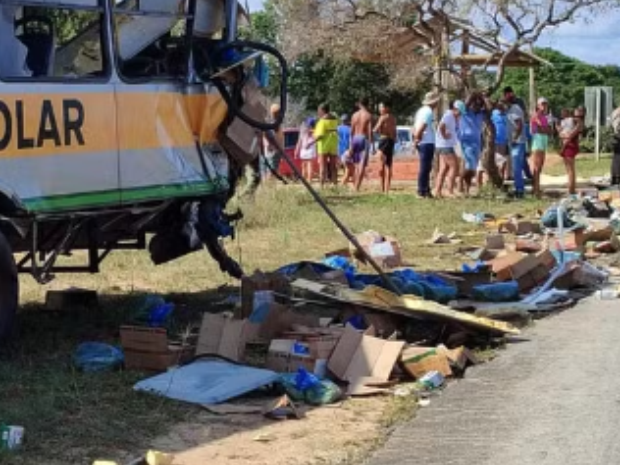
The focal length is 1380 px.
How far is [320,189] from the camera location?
85.9ft

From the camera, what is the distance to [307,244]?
636 inches

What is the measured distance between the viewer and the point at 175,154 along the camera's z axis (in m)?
10.8

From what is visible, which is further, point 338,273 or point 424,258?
point 424,258

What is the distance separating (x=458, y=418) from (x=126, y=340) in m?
2.32

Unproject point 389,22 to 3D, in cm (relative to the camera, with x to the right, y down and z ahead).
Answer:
(224, -595, 3927)

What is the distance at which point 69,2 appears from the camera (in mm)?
9704

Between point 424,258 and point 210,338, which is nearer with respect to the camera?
point 210,338

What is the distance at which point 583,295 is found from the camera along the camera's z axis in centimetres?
1284

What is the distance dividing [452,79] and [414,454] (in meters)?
32.3

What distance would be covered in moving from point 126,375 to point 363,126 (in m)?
18.3

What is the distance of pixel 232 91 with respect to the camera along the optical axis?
37.1 feet

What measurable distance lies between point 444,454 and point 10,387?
2.73m

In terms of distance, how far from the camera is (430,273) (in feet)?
40.5

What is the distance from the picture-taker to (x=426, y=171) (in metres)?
23.7

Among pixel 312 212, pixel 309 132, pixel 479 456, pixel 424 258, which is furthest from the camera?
pixel 309 132

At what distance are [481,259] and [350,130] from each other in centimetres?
1664

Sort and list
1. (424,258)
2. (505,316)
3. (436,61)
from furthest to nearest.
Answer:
(436,61)
(424,258)
(505,316)

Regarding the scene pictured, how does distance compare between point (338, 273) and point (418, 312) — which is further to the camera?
point (338, 273)

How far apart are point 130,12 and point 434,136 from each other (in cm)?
1386

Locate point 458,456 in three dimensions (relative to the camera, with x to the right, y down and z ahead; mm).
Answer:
(753, 1143, 7197)

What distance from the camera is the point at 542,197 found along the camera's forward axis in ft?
80.5

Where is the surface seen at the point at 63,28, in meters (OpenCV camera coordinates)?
(-1.74, -1.45, 9.65)
